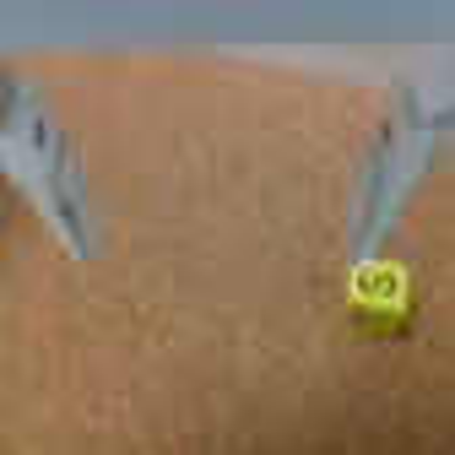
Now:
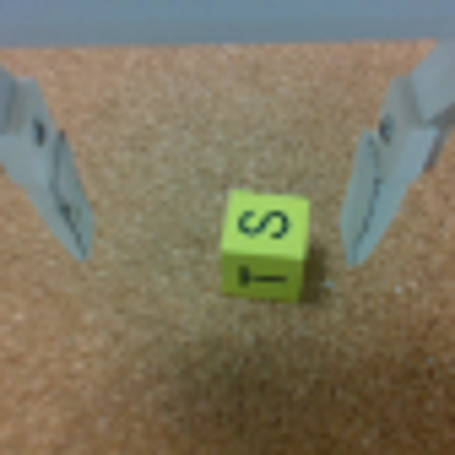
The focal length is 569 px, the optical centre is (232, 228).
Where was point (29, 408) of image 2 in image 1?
[213, 400]
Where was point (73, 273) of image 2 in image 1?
[228, 302]
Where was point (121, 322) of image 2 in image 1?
[267, 342]
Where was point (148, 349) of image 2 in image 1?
[288, 363]
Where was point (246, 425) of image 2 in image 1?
[359, 422]
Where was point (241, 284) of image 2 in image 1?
[353, 322]
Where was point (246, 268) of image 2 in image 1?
[361, 313]
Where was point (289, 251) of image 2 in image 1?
[395, 305]
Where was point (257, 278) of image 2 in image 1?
[367, 320]
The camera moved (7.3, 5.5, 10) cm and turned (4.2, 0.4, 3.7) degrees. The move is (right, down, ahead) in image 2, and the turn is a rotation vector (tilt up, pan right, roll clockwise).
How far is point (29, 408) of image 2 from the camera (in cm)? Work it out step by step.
Match in image 1: (213, 400)
Lens distortion: small
Without the rotation = (213, 400) rotated by (-4.2, -0.4, -3.7) degrees = (221, 448)
Parallax in x = 221 - 29 = 192 px
Pixels from centre = 221 - 232 = -11 px
Depth = (focal length * move right - pixels from centre * move ahead) / parallax = (569 * 7.3 - (-11) * 10) / 192 = (4153.7 - (-110)) / 192 = 4263.7 / 192 = 22.2 cm
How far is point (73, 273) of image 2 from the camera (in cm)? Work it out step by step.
Match in image 1: (228, 302)
Lens distortion: small
Without the rotation = (228, 302) rotated by (-4.2, -0.4, -3.7) degrees = (230, 345)
Parallax in x = 230 - 73 = 157 px
Pixels from centre = 230 - 232 = -2 px
Depth = (focal length * move right - pixels from centre * move ahead) / parallax = (569 * 7.3 - (-2) * 10) / 157 = (4153.7 - (-20)) / 157 = 4173.7 / 157 = 26.6 cm
